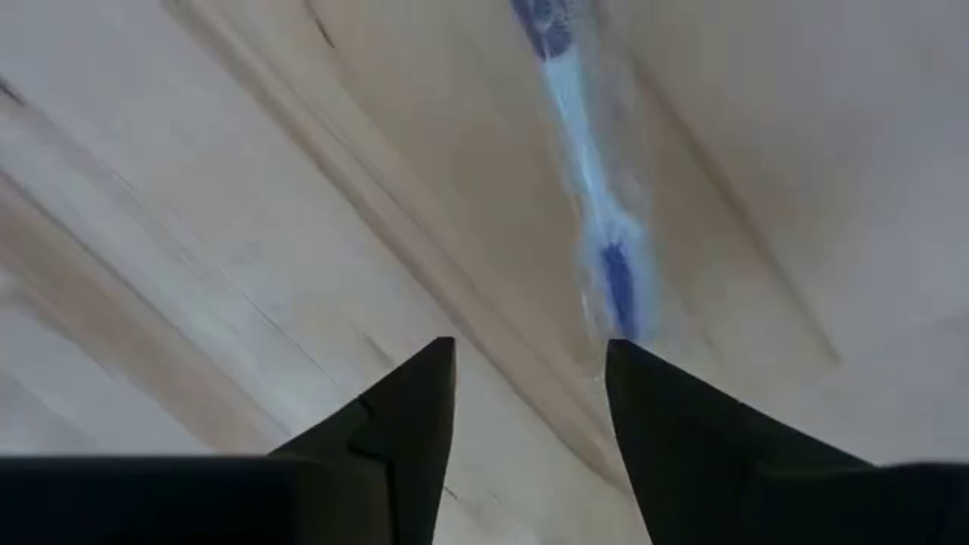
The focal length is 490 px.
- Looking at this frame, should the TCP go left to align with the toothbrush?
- No
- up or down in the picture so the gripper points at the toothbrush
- Up
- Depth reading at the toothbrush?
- About 11.2 centimetres
